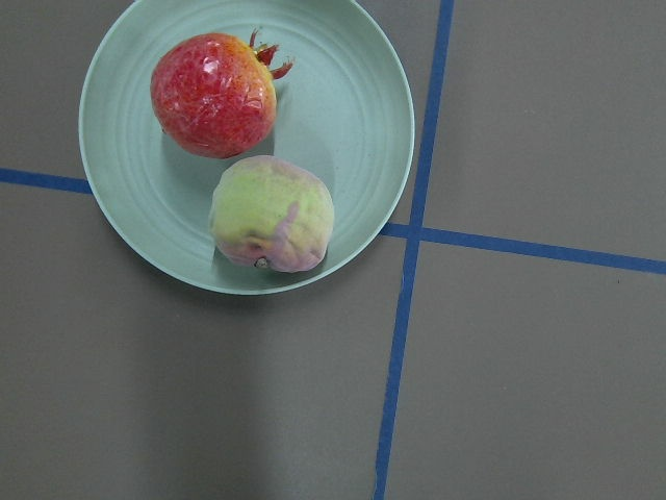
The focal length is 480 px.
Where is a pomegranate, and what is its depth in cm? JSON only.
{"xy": [211, 83], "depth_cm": 28.1}
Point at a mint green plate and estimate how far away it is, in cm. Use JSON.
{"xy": [346, 109], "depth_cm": 35.2}
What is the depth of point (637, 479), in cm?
37.1
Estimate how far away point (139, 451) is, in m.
0.350
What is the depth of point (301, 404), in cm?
35.6
